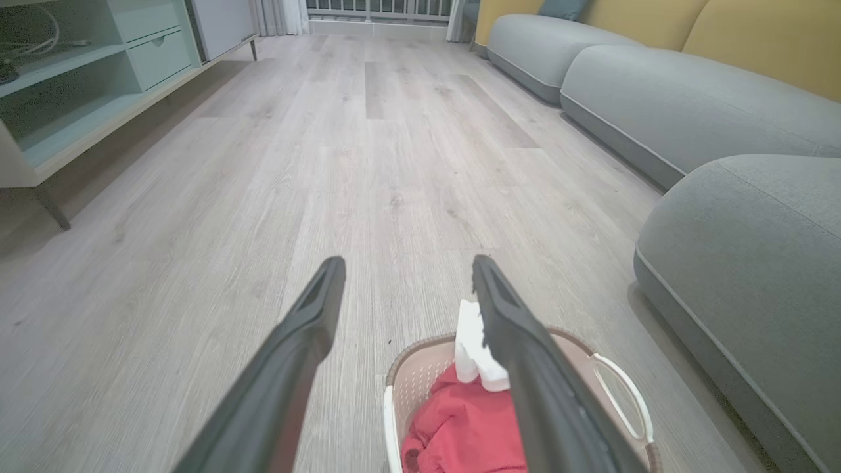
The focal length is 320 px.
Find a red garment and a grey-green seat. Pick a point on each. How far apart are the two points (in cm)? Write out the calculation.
Red garment: at (462, 439), depth ≈ 41.2 cm
Grey-green seat: at (737, 261), depth ≈ 47.2 cm
Difference across the image ≈ 48.9 cm
Depth difference = 47.2 − 41.2 = 6.0 cm
Distance = √(difference across the image² + depth difference²) = √(48.9² + 6.0²) = 49.3 cm
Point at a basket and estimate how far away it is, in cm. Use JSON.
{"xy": [424, 359], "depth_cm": 45.8}
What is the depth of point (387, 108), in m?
1.69
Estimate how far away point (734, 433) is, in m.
0.50
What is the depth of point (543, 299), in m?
0.71
